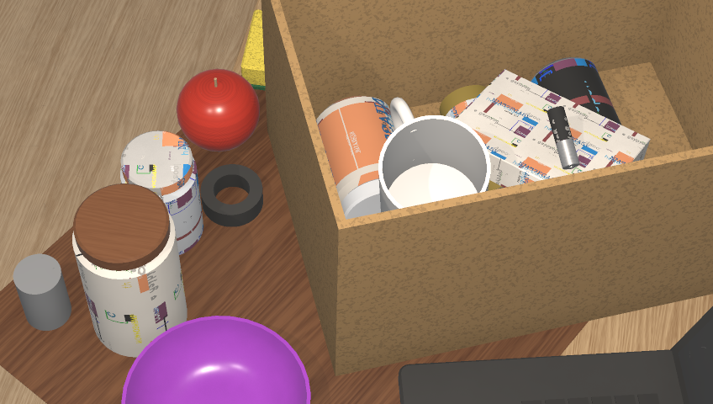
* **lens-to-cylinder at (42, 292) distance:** 115.1 cm
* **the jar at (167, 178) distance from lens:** 115.6 cm
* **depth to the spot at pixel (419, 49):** 126.9 cm
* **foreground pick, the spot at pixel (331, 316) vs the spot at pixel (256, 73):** The spot at pixel (331, 316)
